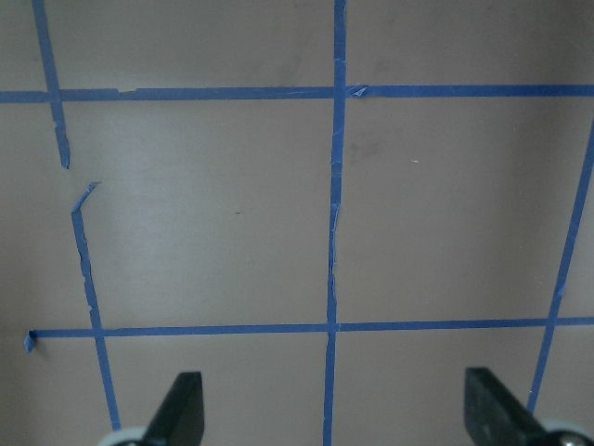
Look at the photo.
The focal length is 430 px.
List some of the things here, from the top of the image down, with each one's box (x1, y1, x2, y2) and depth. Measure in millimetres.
blue tape: [32, 0, 70, 168], 364 mm
blue tape: [323, 0, 346, 446], 481 mm
blue tape: [347, 85, 594, 98], 372 mm
blue tape: [60, 86, 333, 101], 370 mm
blue tape: [0, 91, 49, 103], 362 mm
blue tape: [29, 329, 97, 339], 442 mm
blue tape: [23, 331, 36, 353], 443 mm

